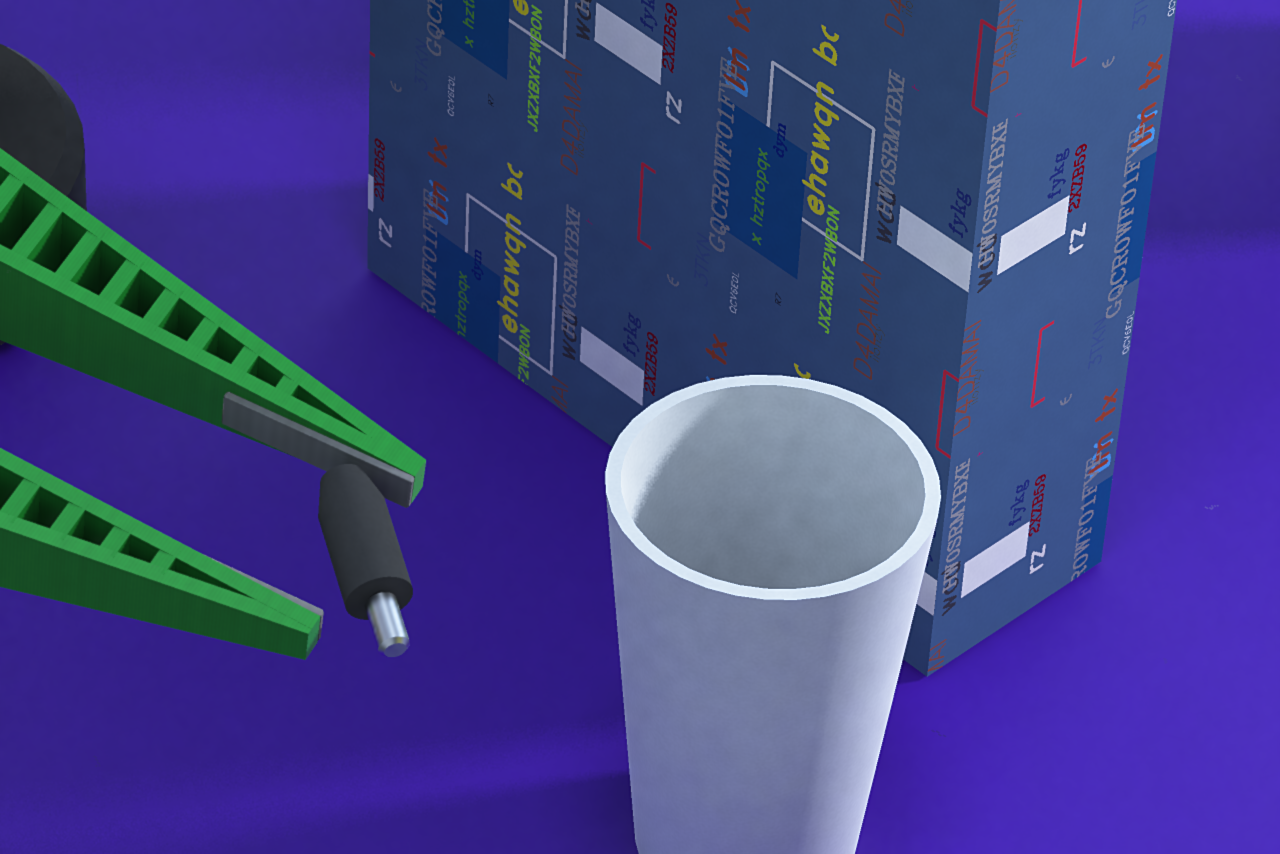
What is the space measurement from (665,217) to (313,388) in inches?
8.93

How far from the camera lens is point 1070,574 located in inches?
45.71

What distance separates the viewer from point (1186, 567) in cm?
116.9

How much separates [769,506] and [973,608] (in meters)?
0.08

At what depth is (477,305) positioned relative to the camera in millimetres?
1205

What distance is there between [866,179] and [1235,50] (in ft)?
0.85

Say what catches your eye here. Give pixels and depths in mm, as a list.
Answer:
- plug (365,554): 898 mm

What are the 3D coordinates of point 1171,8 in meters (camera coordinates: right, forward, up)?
(0.106, 1.067, 0.084)

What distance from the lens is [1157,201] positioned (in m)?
1.26

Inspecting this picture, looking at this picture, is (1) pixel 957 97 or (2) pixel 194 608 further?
(1) pixel 957 97

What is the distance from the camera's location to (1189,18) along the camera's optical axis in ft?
4.33

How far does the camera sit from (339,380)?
3.950 ft

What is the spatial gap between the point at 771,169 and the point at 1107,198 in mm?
69

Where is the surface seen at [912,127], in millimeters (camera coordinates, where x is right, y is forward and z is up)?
(54, 1058, 59)

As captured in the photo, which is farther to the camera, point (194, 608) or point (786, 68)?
point (786, 68)

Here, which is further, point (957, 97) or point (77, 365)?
point (957, 97)

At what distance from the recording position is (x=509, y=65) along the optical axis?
1.15 metres

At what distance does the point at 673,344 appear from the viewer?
1154mm
